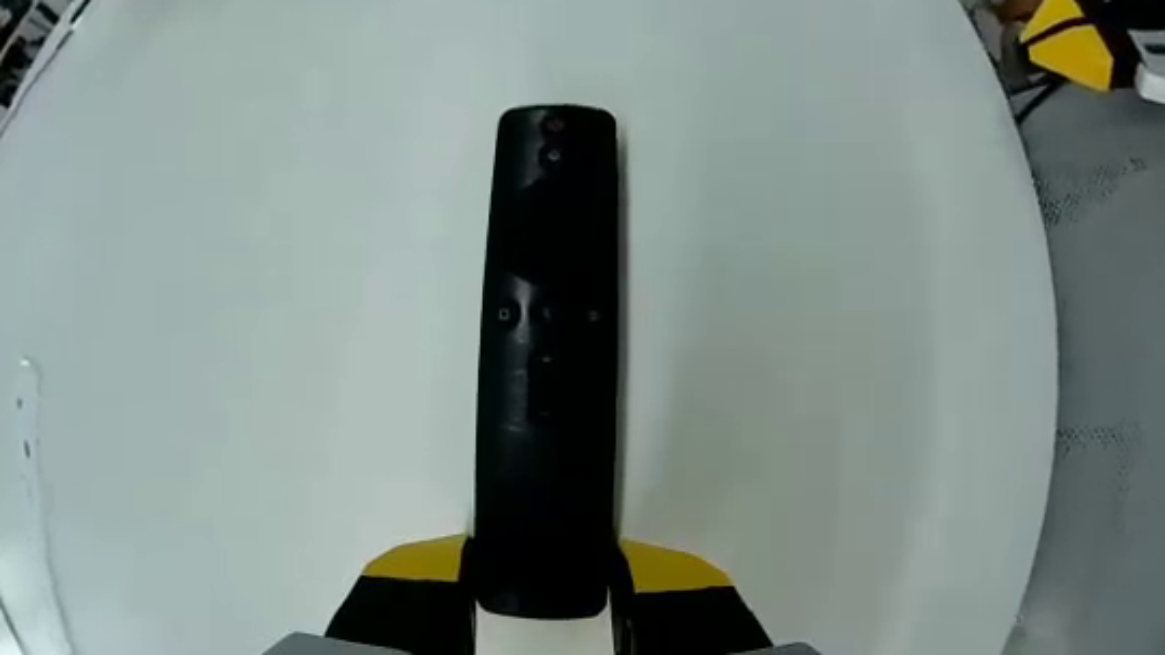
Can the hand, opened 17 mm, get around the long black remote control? no
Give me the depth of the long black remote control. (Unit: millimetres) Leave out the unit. 116
